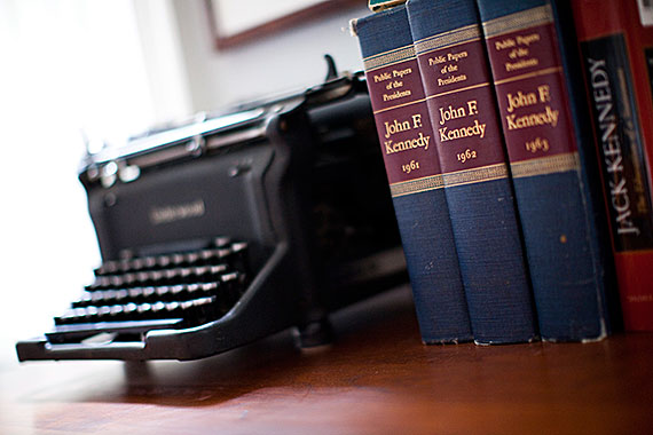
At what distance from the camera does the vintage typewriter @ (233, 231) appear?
around 109.7 cm
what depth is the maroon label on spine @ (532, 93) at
around 85.5 cm
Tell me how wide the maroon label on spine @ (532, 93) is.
around 5.4 cm
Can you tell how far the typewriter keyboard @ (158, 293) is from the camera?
around 104.0 cm
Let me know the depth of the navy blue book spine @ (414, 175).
around 93.2 cm
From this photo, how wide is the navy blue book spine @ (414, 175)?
around 4.5 cm
